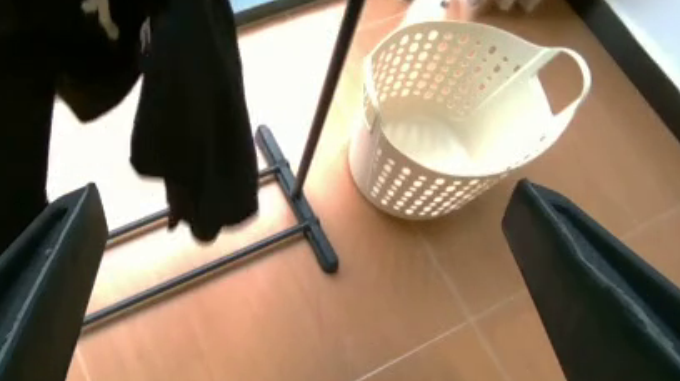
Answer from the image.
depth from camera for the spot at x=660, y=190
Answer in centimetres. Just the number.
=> 158.4
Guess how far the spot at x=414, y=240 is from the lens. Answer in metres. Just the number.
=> 1.366
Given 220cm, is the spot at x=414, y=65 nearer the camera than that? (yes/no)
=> Yes
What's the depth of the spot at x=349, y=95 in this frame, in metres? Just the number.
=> 1.525
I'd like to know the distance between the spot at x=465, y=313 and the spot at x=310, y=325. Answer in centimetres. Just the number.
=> 37.2
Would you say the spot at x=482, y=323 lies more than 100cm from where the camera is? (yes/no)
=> Yes
